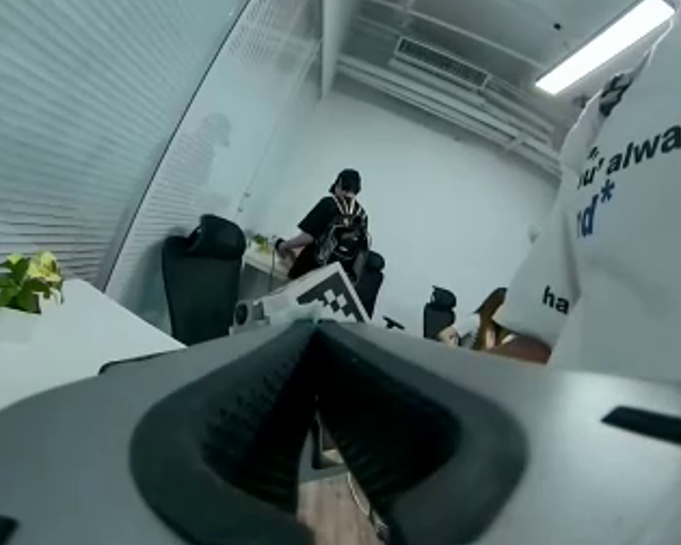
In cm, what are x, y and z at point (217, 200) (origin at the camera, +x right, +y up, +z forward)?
(-62.5, 34.5, 155.5)

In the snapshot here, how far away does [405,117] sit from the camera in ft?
11.55

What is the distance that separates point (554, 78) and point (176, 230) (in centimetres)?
291.0

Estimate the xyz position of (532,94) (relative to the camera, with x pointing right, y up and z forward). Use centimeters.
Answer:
(224.9, 184.8, 304.8)

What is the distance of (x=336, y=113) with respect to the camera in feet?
11.14

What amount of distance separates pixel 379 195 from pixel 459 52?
1.93 m

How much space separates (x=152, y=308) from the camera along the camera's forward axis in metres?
1.39

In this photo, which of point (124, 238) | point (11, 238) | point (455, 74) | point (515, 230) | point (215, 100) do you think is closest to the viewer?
point (11, 238)

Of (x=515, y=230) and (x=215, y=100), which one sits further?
(x=515, y=230)

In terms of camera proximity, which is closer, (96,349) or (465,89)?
(96,349)

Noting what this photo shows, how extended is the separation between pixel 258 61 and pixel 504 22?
276.0cm

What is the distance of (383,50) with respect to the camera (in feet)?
10.44

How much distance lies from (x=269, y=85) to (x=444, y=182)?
2690mm

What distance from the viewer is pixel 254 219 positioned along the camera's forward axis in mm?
2720

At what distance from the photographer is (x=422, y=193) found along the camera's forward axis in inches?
141.80

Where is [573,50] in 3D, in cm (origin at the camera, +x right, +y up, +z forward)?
(178.5, 145.8, 175.6)

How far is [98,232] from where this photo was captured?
0.74 metres

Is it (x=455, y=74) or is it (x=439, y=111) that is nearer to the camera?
(x=455, y=74)

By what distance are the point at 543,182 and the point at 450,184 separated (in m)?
1.36

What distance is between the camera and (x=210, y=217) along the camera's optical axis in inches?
48.86

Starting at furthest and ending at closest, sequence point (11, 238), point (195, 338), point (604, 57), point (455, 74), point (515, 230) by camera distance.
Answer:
point (515, 230), point (455, 74), point (604, 57), point (195, 338), point (11, 238)

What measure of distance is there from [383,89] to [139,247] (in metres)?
3.21

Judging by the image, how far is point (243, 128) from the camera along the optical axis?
140.6 cm
